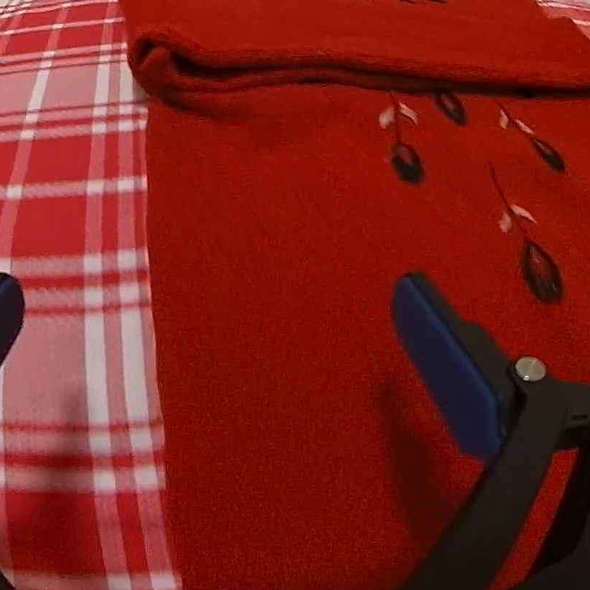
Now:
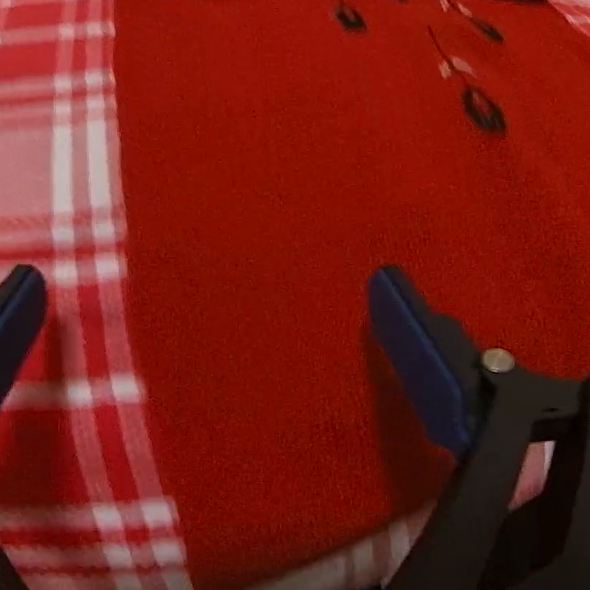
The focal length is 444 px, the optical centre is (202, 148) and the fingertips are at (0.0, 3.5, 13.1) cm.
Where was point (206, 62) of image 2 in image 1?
[249, 237]
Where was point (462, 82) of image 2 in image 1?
[521, 237]
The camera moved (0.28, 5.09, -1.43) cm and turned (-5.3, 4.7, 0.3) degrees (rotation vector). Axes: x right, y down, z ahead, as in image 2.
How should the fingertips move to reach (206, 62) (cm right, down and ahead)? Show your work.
Same point in image 1: (249, 237)
Lens distortion: small
Without the rotation = (249, 237) rotated by (5.3, -4.7, -0.3) degrees = (212, 194)
Parallax in y = 194 − 62 = 132 px
Pixels from centre = 194 − 148 = 46 px
Depth = (focal length × move down − pixels from centre × move ahead) / parallax = (444 × 5.09 − 46 × (-1.43)) / 132 = (2259.96 − (-65.78)) / 132 = 2325.74 / 132 = 17.6 cm
Right of the camera = (x − centre x) × depth / focal length = (206 − 202) × 17.6 / 444 = 0.2 cm
Down from the camera = (y − centre y) × depth / focal length = (62 − 148) × 17.6 / 444 = -3.4 cm
Offset = (right, down, depth) − fingertips = (0.2, -3.4, 17.6) − (0.0, 3.5, 13.1) = (0.2, -6.9, 4.5) cm
Would the fingertips close on that exact spot? no
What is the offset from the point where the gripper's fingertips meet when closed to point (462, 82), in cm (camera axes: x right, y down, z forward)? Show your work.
Same point in image 1: (521, 237)
Lens distortion: too large to triangulate
Depth ≈ 17.3 cm
Right of the camera ≈ 11.6 cm
Down from the camera ≈ -2.9 cm
Offset = (right, down, depth) − fingertips = (11.6, -2.9, 17.3) − (0.0, 3.5, 13.1) = (11.6, -6.4, 4.2) cm
Would the fingertips close on that exact spot? no
